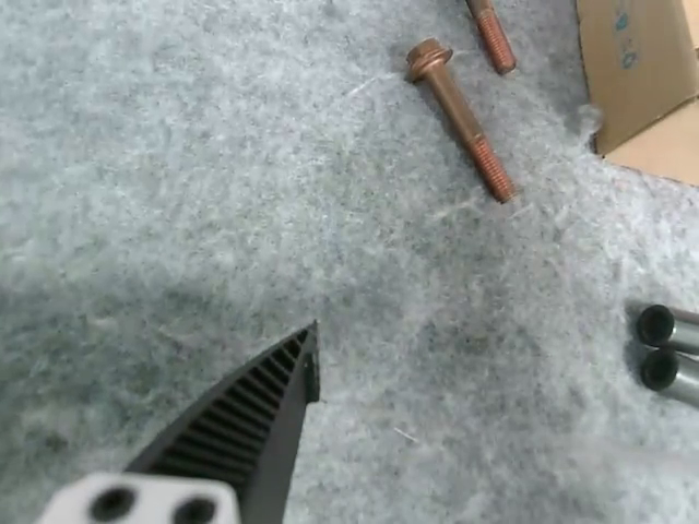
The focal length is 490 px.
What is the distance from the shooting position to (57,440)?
129 millimetres

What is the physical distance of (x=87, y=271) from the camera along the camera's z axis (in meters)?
0.145

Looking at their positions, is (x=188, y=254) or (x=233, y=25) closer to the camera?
(x=188, y=254)

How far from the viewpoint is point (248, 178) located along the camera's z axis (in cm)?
17.2

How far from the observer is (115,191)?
156mm

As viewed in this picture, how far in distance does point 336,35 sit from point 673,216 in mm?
179

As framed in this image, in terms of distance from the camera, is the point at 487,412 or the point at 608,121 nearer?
the point at 487,412

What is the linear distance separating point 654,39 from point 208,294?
21.5cm

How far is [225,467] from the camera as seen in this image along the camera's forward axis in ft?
0.273

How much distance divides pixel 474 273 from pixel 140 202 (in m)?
0.121

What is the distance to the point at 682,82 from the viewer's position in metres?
0.196

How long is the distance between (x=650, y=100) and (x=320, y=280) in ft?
0.533

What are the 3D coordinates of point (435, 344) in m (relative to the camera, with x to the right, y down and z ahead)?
(0.030, 0.029, 0.174)

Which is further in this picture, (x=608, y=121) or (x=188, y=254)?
(x=608, y=121)

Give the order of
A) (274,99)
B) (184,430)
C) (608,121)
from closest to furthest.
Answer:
(184,430) → (274,99) → (608,121)

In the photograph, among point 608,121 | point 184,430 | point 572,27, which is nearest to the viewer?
point 184,430

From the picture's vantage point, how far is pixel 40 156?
0.152 meters

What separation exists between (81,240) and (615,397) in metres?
0.196

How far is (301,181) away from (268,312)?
5.1 cm

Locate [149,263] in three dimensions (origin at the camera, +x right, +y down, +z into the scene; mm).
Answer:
(-62, 0, 152)

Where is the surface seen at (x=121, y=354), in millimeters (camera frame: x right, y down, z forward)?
(-65, 26, 141)

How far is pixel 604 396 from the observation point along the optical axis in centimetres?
18.9

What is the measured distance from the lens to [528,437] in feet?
0.565
